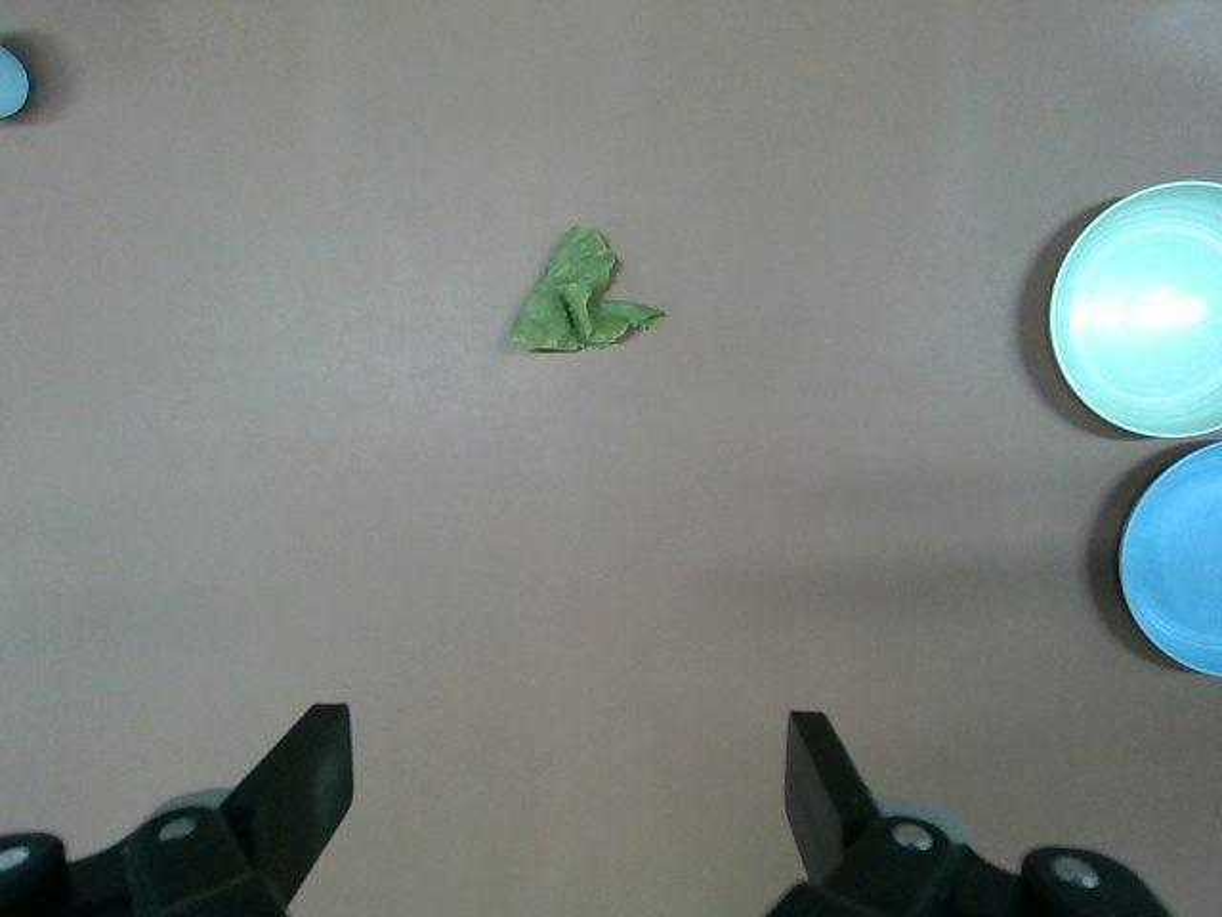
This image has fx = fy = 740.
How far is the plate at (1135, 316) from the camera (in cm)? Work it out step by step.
Physical size ≈ 18.4 cm
Edges: (1136, 193), (1136, 430)
Size in the image = 430 - 193 = 237 px
Depth = focal length · physical size / size in the image = 740 · 18.4 / 237 = 57.5 cm
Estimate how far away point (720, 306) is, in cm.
61.6
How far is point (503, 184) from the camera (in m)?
0.62
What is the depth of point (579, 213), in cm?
61.5
